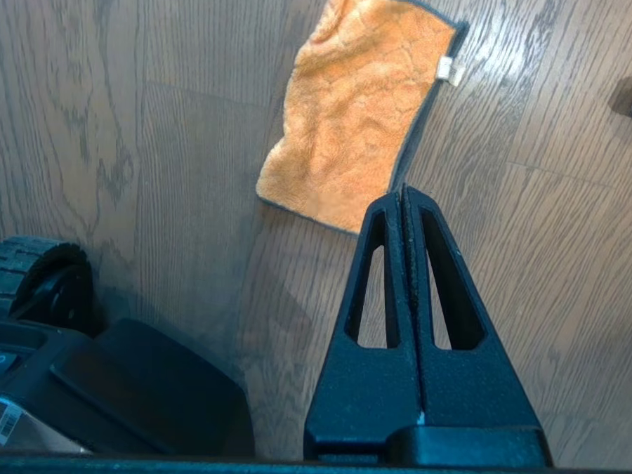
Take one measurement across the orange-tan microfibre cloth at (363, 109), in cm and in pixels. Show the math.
Real size ≈ 14.1 cm
Edges: (290, 78), (420, 134)
Apparent size = sqrt((420 - 290)^2 + (134 - 78)^2) = 142 px
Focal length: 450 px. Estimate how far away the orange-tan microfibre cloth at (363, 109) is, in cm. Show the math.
Depth = focal length * real size / apparent size = 450 * 14.1 / 142 = 44.7 cm
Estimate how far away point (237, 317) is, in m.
0.555
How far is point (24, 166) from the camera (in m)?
0.492
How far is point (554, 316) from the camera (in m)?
0.541
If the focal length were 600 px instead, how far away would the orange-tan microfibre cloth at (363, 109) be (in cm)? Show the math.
Depth = focal length * real size / apparent size = 600 * 14.1 / 142 = 59.6 cm
